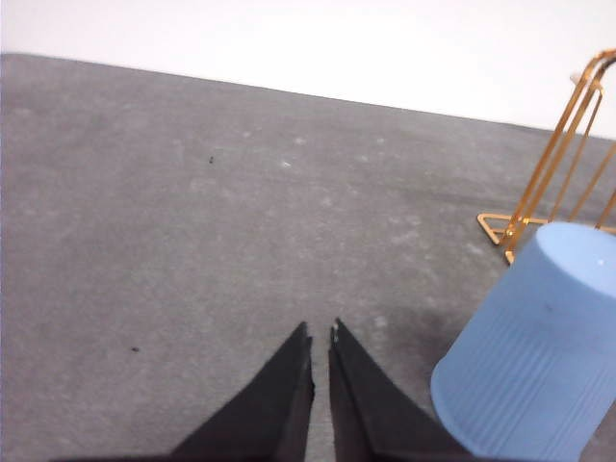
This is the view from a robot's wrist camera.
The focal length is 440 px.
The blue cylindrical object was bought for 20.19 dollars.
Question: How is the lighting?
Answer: Soft, with gentle shadows.

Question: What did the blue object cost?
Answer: The blue object cost 20.19 dollars.

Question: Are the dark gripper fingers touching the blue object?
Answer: No, the dark gripper fingers are not holding or touching the blue object.

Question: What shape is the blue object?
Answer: The blue object is roughly cylindrical with a rounded edge.

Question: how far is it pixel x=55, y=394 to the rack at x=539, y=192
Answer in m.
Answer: ~0.353 m.

